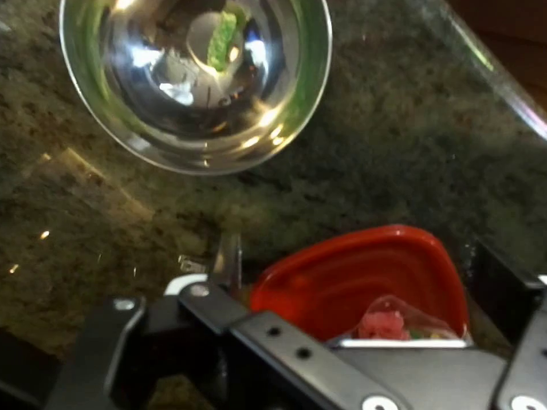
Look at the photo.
**Question:** Can you tell how far the single green gummy @ <222, 41> is from the camera? [centimetres] Reply in plain English.
**Answer:** In camera coordinates, the single green gummy @ <222, 41> has a depth of 23.3 centimetres.

**Question:** In terms of distance from the camera, by what margin does pixel <21, 296> exceed pixel <3, 54>? [centimetres] Reply in plain English.
**Answer:** Pixel <21, 296> sits deeper in the scene than pixel <3, 54>, by 8.5 centimetres.

**Question:** How far away does the shiny metal bowl @ <205, 123> sit from the point where this was shot? [centimetres] Reply in plain English.
**Answer:** The camera is separated from the shiny metal bowl @ <205, 123> by 23.7 centimetres.

